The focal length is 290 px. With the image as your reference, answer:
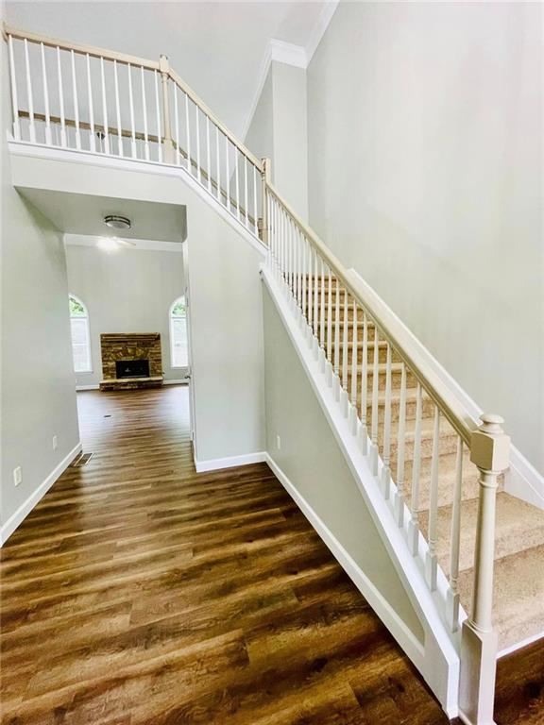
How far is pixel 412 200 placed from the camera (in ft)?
8.35

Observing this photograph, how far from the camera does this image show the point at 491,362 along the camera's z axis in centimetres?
198

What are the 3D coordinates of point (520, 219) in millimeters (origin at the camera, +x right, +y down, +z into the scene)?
(1507, -866, 1776)

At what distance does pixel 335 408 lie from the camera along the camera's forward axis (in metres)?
1.86

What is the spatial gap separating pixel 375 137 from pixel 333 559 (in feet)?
12.1

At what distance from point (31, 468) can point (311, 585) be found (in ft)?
8.07

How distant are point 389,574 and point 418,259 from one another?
2306 millimetres

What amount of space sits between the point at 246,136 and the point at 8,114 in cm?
413

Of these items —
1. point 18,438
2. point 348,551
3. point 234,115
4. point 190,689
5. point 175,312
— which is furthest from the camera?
point 175,312

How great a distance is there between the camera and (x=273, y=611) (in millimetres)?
1525

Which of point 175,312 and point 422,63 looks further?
point 175,312

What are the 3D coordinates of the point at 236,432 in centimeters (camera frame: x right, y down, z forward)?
(-38, 76, 316)

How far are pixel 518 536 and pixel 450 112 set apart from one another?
9.22 ft

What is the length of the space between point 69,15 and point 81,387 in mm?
7200

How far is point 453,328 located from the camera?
222 centimetres

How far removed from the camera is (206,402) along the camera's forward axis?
301 centimetres

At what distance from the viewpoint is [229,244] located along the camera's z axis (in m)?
2.95

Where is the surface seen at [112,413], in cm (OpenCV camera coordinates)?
(-309, 98, 569)

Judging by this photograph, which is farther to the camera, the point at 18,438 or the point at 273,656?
the point at 18,438

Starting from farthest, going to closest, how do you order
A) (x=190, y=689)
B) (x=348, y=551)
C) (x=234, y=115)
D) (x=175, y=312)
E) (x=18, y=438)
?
(x=175, y=312) > (x=234, y=115) > (x=18, y=438) > (x=348, y=551) > (x=190, y=689)

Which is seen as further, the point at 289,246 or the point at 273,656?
the point at 289,246

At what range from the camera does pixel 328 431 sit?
1.93 metres

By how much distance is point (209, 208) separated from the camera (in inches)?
113
